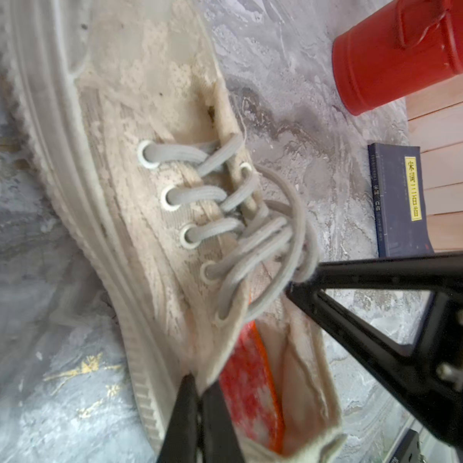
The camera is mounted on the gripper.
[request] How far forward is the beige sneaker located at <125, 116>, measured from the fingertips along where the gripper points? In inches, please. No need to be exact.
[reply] 2 in.
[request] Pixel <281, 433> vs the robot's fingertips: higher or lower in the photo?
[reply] Lower.
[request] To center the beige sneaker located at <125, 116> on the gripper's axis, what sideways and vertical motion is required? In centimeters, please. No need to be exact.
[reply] 3 cm left; 8 cm up.
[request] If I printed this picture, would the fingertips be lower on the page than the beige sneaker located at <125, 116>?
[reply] Yes.
